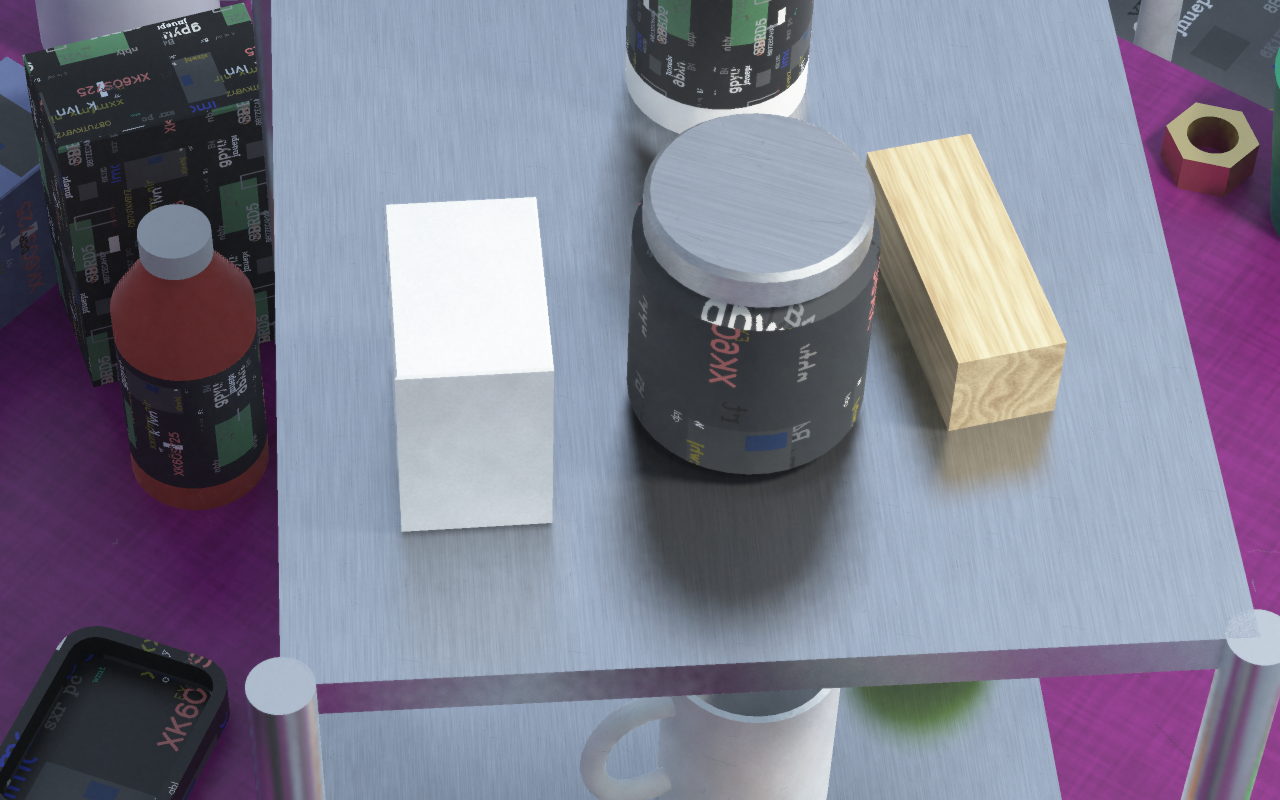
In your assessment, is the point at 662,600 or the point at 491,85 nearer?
the point at 662,600

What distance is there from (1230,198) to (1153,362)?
521 mm

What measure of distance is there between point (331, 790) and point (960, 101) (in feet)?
1.298

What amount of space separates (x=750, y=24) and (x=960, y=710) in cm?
38.2

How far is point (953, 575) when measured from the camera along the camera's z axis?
3.457ft

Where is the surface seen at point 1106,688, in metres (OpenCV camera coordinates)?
(0.195, 0.121, 1.430)

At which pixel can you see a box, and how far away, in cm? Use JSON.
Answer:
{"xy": [148, 154], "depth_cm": 142.4}

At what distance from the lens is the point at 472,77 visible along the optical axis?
46.75 inches

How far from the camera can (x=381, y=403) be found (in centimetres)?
109.2

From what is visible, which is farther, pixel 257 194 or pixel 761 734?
pixel 257 194

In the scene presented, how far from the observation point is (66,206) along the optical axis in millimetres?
1430

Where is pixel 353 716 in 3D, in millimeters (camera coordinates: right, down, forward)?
(-117, 129, 1392)

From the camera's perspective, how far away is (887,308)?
1.124m

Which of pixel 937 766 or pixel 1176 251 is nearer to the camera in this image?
pixel 937 766

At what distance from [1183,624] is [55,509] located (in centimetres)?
60.2

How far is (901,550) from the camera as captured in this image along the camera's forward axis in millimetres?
1059

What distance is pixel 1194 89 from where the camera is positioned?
165.9cm

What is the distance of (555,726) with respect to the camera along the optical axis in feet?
4.566
